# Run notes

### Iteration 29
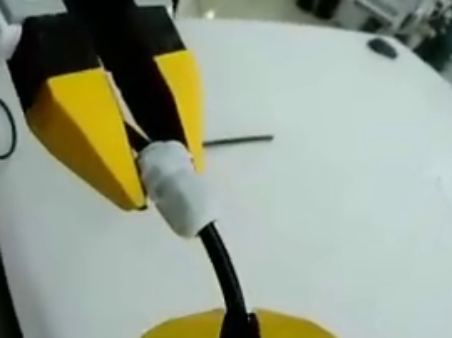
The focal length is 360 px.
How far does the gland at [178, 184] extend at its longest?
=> About 3.3 centimeters.
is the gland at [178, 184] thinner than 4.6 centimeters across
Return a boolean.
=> True

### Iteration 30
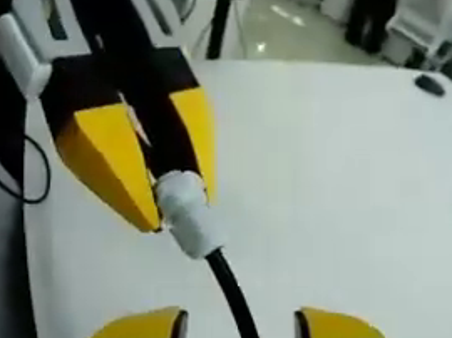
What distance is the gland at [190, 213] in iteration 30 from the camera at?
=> Close to 11.7 centimeters.
